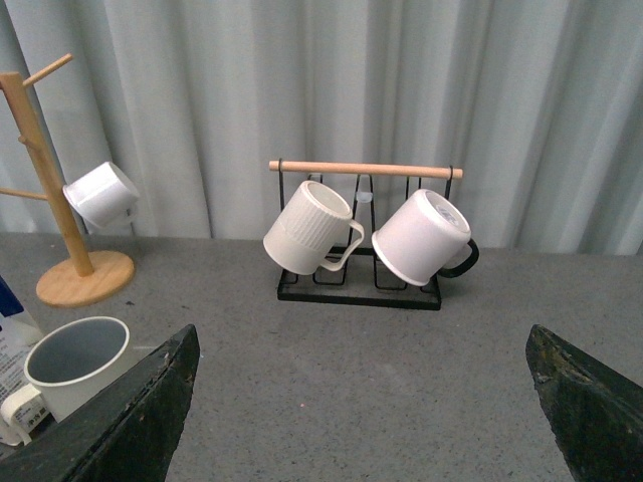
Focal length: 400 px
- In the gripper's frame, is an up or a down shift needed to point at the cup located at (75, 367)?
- Down.
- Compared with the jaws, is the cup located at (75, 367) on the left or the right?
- Left.
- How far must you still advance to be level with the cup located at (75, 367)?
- 19.3 centimetres.
